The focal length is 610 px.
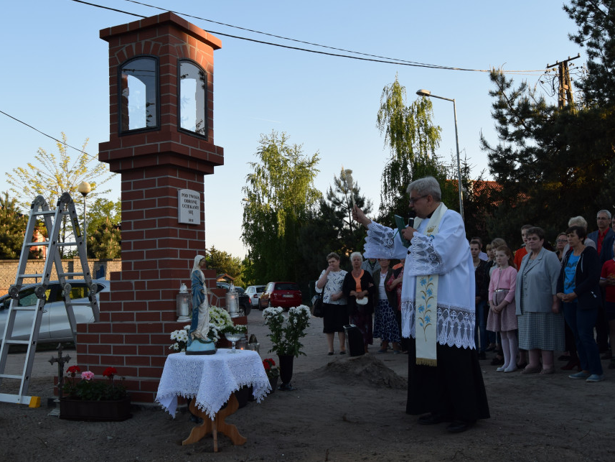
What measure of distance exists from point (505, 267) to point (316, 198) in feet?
96.0

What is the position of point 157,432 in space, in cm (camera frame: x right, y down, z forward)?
(-134, 179, 549)

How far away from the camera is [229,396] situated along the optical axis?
4928 mm

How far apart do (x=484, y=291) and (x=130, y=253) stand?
17.8 ft

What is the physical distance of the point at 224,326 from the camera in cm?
614

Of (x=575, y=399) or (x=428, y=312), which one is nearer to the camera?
(x=428, y=312)

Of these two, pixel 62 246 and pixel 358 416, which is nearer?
pixel 358 416

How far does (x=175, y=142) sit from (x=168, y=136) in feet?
0.30

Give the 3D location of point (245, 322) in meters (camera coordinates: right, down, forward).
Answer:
(-0.71, 1.03, 6.95)

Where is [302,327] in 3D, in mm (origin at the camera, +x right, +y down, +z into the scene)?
(-59, 1131, 7222)

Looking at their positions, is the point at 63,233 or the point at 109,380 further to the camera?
the point at 63,233

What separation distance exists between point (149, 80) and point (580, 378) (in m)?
6.21

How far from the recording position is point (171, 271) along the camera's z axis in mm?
6188

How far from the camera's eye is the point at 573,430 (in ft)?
16.7

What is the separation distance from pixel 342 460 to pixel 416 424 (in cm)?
121

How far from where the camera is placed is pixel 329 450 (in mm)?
4691

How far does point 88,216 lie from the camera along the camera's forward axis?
33.6m

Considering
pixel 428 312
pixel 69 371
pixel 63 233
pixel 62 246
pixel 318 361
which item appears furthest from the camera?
pixel 63 233

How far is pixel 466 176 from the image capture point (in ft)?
99.4

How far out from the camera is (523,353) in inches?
342

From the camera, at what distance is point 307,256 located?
34.9m

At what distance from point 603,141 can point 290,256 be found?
2273 centimetres

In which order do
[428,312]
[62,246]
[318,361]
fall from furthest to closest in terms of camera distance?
[318,361], [62,246], [428,312]
